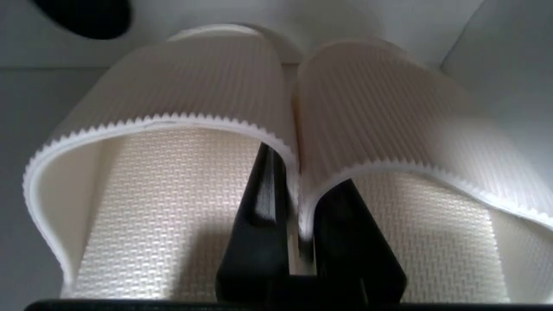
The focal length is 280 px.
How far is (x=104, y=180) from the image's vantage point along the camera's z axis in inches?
4.93

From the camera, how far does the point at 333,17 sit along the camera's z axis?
0.582ft

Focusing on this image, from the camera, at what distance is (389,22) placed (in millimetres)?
179

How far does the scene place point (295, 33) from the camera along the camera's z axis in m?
0.189

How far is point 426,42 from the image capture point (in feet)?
0.629

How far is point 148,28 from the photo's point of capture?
185 mm

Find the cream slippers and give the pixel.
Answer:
[173, 95]
